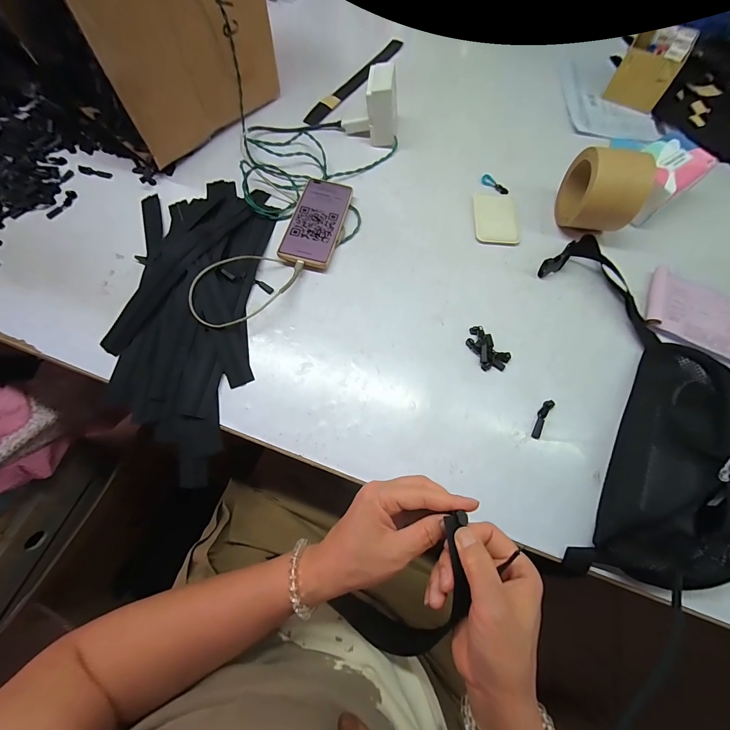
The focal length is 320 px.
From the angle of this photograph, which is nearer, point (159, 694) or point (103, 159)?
point (159, 694)

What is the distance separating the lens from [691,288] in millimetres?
468

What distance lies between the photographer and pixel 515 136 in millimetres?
591

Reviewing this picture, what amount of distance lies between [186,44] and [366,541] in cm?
69.1

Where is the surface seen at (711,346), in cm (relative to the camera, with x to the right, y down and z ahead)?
(46.3, -2.5, 43.0)

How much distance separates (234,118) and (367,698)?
0.815 m

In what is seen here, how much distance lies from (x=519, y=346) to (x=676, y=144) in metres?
0.415

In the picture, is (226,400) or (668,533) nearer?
(668,533)

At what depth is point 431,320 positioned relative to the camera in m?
0.448

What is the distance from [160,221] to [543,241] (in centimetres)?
60.1

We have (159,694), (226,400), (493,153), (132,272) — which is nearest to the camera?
(159,694)

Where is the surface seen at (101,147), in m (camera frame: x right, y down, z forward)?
(-0.457, -0.376, 0.557)

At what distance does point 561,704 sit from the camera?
2.698ft

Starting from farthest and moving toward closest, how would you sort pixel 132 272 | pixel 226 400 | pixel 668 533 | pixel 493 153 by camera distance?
pixel 493 153
pixel 132 272
pixel 226 400
pixel 668 533

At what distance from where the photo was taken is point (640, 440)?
35.6 cm

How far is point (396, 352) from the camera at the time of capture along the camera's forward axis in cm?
42.8

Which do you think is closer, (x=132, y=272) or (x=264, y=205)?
(x=132, y=272)

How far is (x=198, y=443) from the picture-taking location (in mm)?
375

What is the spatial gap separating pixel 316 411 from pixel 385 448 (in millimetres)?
95

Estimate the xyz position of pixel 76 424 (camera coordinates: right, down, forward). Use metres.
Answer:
(-0.544, 0.112, 0.607)

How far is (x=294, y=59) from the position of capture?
0.754m

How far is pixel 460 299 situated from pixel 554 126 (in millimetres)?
442

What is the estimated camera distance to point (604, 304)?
1.508ft
